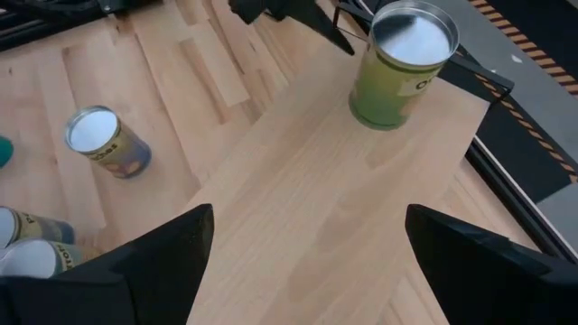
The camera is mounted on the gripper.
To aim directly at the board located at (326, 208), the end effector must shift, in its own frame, down.
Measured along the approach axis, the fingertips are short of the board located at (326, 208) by 15 centimeters.
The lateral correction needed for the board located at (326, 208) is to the right.
